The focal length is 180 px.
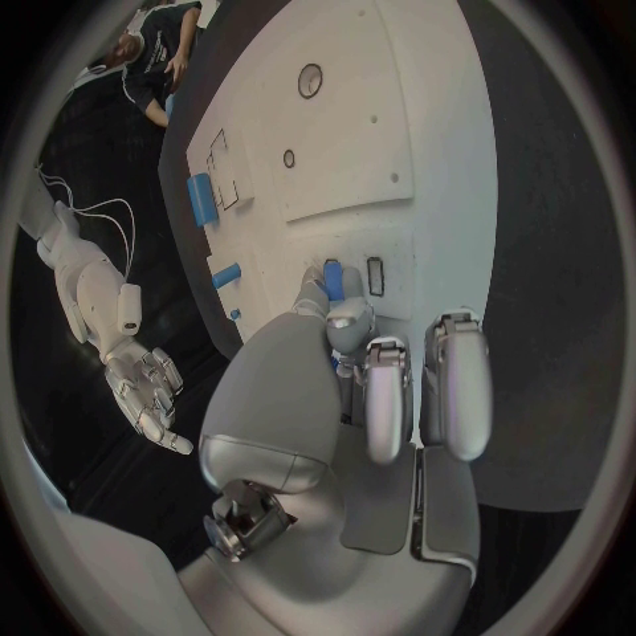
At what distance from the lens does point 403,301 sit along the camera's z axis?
0.118m

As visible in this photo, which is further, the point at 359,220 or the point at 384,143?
the point at 359,220

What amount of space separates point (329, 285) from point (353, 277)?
0.018 meters

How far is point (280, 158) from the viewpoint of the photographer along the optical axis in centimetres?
12.7

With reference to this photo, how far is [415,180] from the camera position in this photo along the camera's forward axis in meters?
0.087

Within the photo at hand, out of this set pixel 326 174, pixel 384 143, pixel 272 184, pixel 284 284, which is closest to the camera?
pixel 384 143

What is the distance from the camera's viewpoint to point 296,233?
6.32 inches

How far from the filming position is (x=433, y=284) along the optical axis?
10.5 centimetres

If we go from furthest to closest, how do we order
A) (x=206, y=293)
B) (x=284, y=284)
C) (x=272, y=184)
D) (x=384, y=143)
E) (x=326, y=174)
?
(x=206, y=293)
(x=284, y=284)
(x=272, y=184)
(x=326, y=174)
(x=384, y=143)

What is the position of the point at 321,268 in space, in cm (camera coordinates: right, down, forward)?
(0.0, -3.4, 15.1)

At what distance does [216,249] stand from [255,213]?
6.09 inches

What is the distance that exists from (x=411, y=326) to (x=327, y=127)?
13.2 cm

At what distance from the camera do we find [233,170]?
0.151 m

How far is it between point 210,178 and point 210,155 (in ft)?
0.162

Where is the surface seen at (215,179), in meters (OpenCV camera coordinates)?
(-0.146, -0.153, 0.190)

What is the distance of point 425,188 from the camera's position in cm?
8.5

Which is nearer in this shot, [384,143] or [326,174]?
[384,143]

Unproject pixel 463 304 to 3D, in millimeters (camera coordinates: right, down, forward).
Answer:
(96, -7, 97)

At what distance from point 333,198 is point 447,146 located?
0.265ft

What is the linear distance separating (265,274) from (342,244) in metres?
0.123

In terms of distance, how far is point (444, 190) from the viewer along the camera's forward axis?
79 millimetres

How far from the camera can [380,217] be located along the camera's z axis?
0.110 metres

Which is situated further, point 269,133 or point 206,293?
point 206,293
